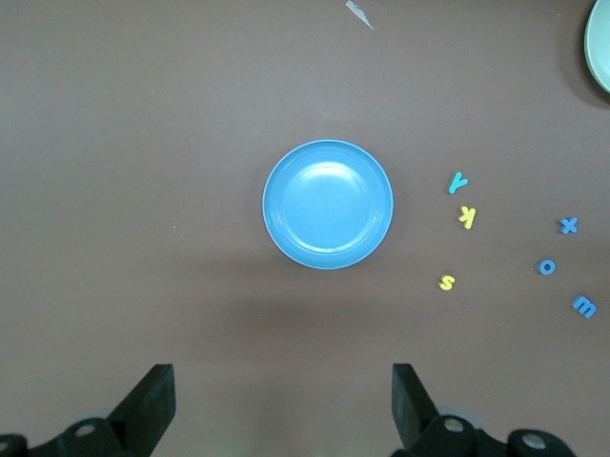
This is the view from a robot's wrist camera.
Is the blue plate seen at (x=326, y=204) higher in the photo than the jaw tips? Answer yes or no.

Yes

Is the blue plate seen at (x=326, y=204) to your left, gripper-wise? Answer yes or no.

No

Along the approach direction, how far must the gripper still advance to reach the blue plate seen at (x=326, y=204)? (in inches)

Approx. 16.5 in

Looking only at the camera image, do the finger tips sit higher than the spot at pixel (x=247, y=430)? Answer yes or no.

Yes

